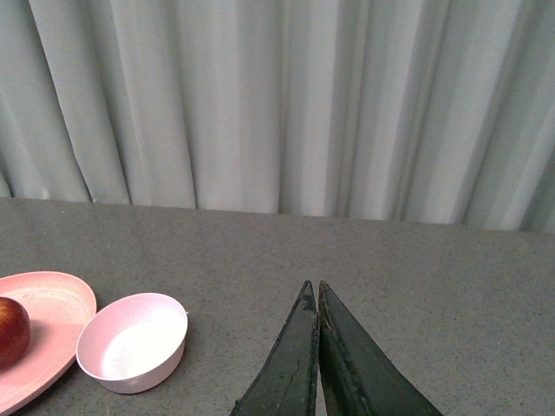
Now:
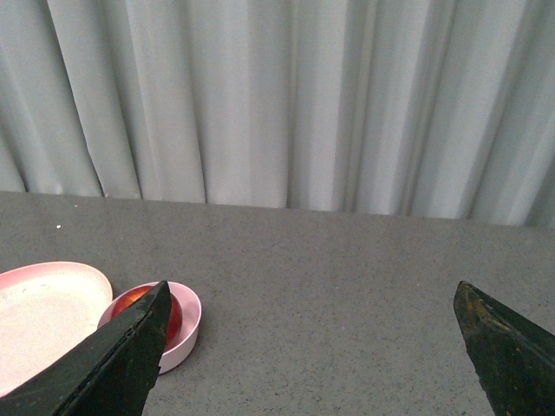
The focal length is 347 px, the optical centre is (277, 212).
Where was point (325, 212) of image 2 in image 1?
[318, 218]
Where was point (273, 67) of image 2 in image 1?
[263, 69]
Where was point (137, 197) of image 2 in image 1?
[126, 202]
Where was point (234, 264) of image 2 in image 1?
[224, 272]
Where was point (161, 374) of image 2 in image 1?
[145, 391]
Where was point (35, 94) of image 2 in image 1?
[18, 96]
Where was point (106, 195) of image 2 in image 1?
[94, 200]
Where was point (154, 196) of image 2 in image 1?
[143, 201]
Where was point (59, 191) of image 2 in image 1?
[45, 196]
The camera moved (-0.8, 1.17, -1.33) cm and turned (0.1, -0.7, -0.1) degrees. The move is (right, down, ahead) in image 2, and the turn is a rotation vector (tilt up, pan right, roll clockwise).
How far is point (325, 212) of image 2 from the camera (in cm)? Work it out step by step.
Same point in image 1: (318, 218)
Lens distortion: small
Without the rotation = (318, 218) rotated by (-0.1, 0.7, 0.1) degrees = (322, 219)
Disparity in y = 219 − 212 = 7 px, too small to triangulate
Estimated depth ≈ 69.6 cm
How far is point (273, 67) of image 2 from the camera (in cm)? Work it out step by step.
Same point in image 1: (263, 69)
Lens distortion: small
Without the rotation = (263, 69) rotated by (-0.1, 0.7, 0.1) degrees = (268, 70)
Disparity in x = 268 − 273 = -5 px, too small to triangulate
Estimated depth ≈ 57.8 cm
